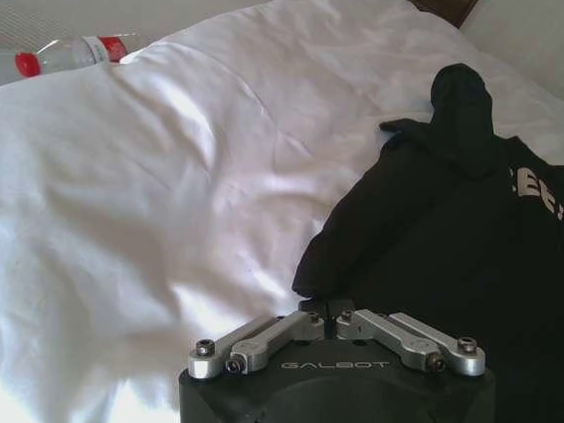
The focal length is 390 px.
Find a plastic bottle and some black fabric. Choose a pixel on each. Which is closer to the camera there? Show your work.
Plastic bottle: pixel (65, 54), depth ≈ 56.8 cm
Black fabric: pixel (475, 238), depth ≈ 43.2 cm
Comparison: 43.2 < 56.8
Answer: black fabric
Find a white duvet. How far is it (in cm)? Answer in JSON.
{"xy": [159, 188], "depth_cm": 29.8}
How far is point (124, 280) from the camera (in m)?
0.245
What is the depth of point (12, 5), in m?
0.695
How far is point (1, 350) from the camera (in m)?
0.186
